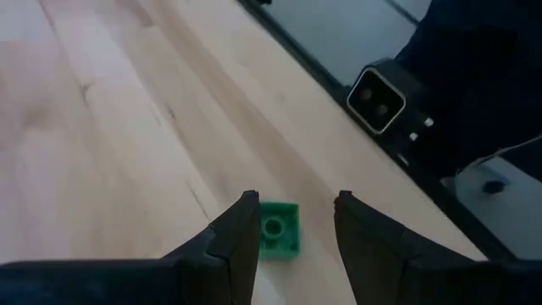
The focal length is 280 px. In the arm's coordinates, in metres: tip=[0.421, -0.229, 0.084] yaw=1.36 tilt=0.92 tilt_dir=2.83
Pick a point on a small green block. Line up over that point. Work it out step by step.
Small green block: pixel (278, 229)
Spot straight below the gripper: (275, 245)
Offset right in the image ≈ 0.002 m
Offset up in the image ≈ 0.010 m
Image right, in the arm's axes = (cos(yaw), sin(yaw)) = (cos(1.36), sin(1.36)) = (0.209, 0.978)
Image up, in the arm's axes = (-sin(yaw), cos(yaw)) = (-0.978, 0.209)
Move = offset right × image right + offset up × image up = 0.002 × (0.209, 0.978) + 0.010 × (-0.978, 0.209) = (-0.009, 0.004) m
New position = tip + move = (0.421, -0.229) + (-0.009, 0.004) = (0.412, -0.225) m
Length of the move = √((-0.009)² + 0.004²) = 0.010 m
Lined up before moving (within 0.02 m)? 0.010 < 0.02, so yes
